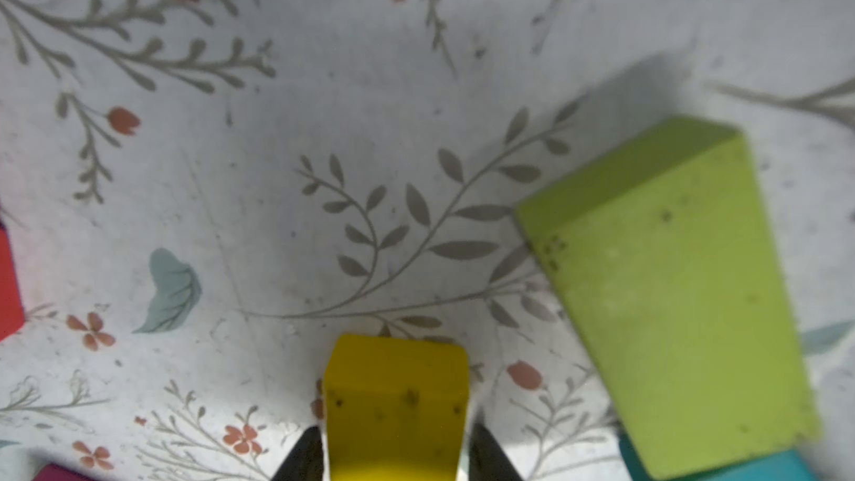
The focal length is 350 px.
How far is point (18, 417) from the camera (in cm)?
11.3
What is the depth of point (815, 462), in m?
0.08
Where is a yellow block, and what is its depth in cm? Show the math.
Location: (393, 443)
Edges: (323, 444), (460, 457)
Size in pixels = sqrt((460 - 323)**2 + (457 - 444)**2) = 138 px
True size ~ 3.0 cm
Depth = focal length * true size / size in pixels = 350 * 3.0 / 138 = 7.6 cm
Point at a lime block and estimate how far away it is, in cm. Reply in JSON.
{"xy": [670, 296], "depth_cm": 5.5}
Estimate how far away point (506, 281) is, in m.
0.07
